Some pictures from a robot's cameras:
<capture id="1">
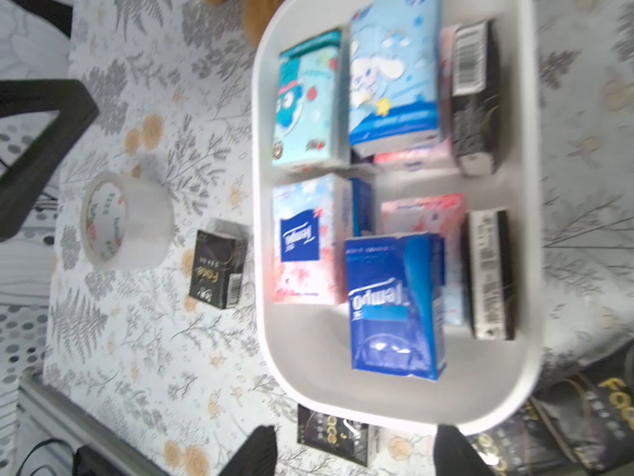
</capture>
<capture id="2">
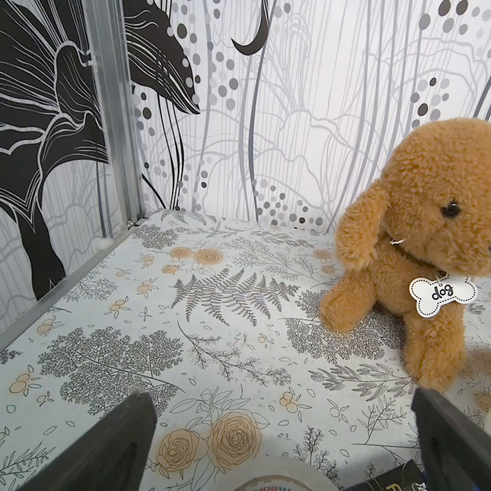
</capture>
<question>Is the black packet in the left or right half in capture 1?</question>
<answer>Right</answer>
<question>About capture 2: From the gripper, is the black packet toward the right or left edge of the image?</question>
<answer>Right</answer>
